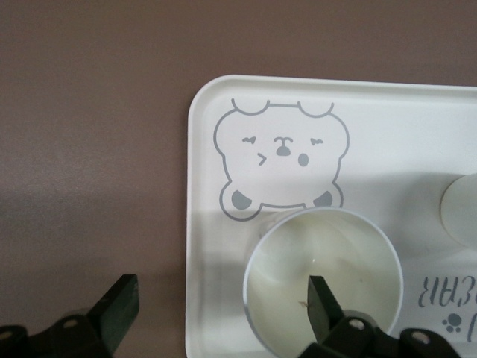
### Where should a text box go to avoid covering the cup, left or right?
Left.

### Suppose a toy car drives from the cup straight to the photo's right side. Does it have to cross the middle of the photo?
No.

